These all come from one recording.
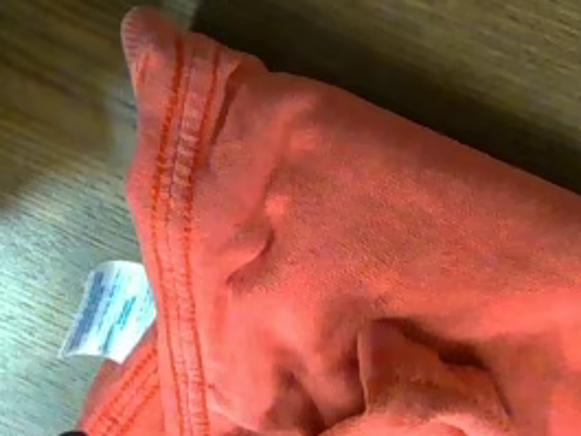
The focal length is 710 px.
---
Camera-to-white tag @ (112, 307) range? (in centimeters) It's 20.6 centimetres away.
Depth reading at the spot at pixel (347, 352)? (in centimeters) Somewhere near 17.1 centimetres.
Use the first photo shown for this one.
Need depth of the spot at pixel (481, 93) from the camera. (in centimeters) Around 16.8 centimetres.
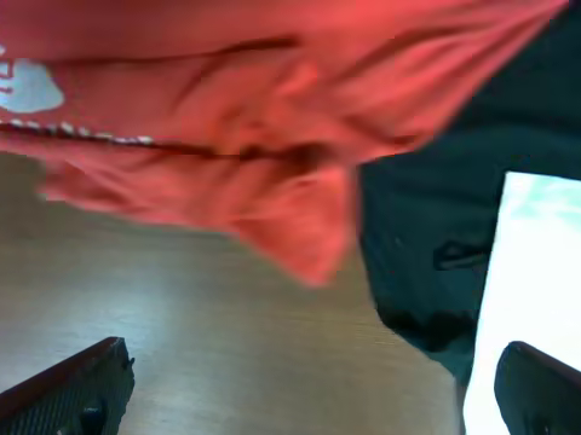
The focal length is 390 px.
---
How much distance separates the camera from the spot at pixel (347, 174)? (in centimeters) It's about 29.5 centimetres away.
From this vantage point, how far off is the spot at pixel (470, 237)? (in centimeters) Close to 27.2 centimetres.
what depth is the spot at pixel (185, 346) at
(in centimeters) 37.9 centimetres or so.
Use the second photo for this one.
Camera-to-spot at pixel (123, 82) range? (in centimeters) It's about 30.0 centimetres away.
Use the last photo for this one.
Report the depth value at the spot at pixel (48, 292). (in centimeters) The spot at pixel (48, 292) sits about 42.9 centimetres away.
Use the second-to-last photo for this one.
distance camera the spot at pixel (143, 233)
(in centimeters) About 16.8 centimetres.
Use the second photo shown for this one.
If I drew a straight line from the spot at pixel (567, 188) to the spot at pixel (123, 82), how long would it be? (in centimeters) It comes to 31.9 centimetres.
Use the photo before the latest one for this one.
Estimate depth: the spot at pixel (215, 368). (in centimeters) Approximately 17.9 centimetres.
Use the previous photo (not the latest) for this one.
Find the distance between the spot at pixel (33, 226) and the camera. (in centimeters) It's roughly 21.3 centimetres from the lens.
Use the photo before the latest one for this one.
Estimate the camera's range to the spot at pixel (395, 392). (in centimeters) Somewhere near 16.4 centimetres.
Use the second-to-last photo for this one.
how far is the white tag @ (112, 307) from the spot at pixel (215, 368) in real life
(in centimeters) They're about 4.3 centimetres apart.
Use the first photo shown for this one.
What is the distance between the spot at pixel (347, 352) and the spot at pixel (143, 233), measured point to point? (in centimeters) I'd say 5.5 centimetres.
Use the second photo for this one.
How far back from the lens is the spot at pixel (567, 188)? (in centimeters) I'd say 24.1 centimetres.
